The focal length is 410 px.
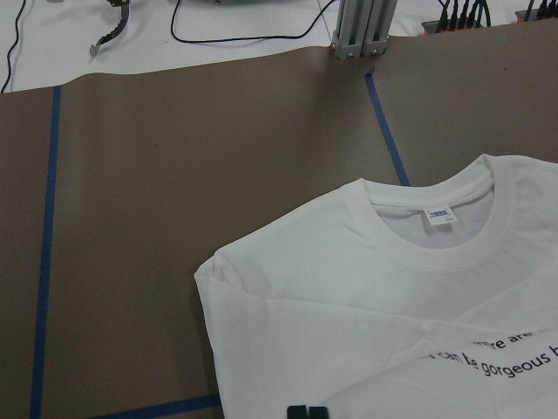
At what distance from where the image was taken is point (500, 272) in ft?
1.358

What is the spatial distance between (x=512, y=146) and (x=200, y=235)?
1.240 ft

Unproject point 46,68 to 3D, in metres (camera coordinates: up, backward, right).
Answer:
(0.239, -0.674, -0.388)

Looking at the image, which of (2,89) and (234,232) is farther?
(2,89)

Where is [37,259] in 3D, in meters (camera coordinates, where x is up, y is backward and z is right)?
(-0.050, -0.423, -0.253)

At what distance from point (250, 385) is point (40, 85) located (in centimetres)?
59.1

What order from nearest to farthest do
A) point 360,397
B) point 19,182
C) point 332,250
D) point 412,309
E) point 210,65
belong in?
point 360,397 → point 412,309 → point 332,250 → point 19,182 → point 210,65

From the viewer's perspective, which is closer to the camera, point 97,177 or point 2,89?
point 97,177

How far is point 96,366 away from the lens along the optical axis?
0.377 m

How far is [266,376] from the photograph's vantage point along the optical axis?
0.370 m

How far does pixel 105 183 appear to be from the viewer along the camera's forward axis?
0.461m

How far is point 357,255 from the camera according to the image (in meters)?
0.423

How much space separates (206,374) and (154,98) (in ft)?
1.109

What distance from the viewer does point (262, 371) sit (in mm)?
371

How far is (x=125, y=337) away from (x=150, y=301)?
4.0 centimetres

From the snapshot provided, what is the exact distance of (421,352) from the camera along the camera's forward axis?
376mm

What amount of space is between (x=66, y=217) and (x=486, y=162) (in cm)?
47.8

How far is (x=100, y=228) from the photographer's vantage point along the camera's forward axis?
0.437 m

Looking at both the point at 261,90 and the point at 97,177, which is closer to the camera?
the point at 97,177

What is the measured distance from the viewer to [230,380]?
36.7cm

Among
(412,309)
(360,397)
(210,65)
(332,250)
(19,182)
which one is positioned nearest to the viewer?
(360,397)

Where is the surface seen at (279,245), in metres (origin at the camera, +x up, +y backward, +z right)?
(-0.036, -0.428, 0.000)

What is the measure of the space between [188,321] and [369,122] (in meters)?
0.310
